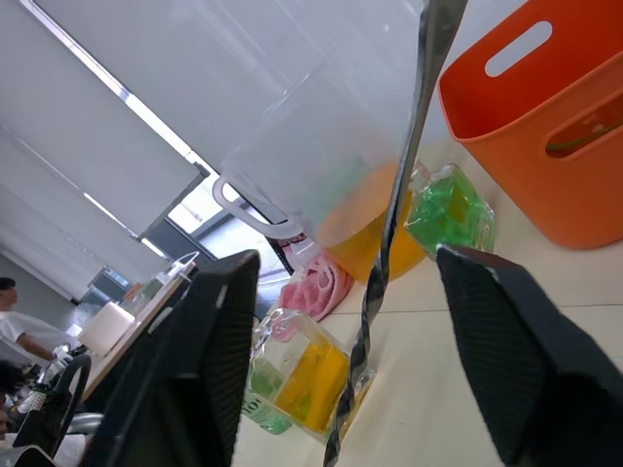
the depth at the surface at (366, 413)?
About 377mm from the camera.
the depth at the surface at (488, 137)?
About 278mm from the camera.
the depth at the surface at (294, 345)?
About 373mm from the camera.
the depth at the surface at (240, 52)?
About 952mm from the camera.
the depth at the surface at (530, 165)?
About 277mm from the camera.
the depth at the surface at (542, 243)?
About 363mm from the camera.
